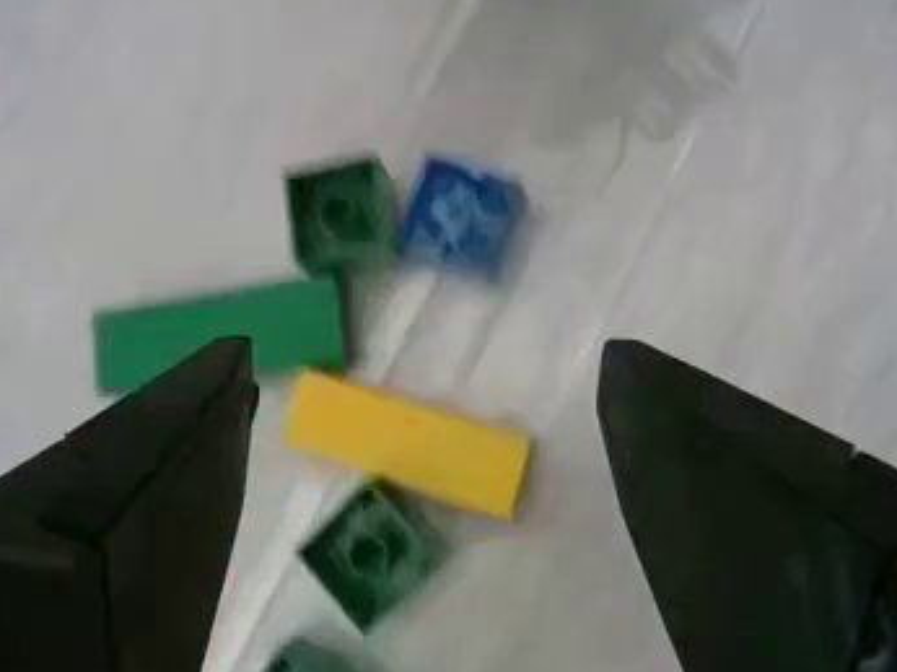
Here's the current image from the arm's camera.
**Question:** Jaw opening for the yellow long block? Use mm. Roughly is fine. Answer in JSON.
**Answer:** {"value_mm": 26}

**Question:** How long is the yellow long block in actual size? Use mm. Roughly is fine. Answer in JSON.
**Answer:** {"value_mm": 76}

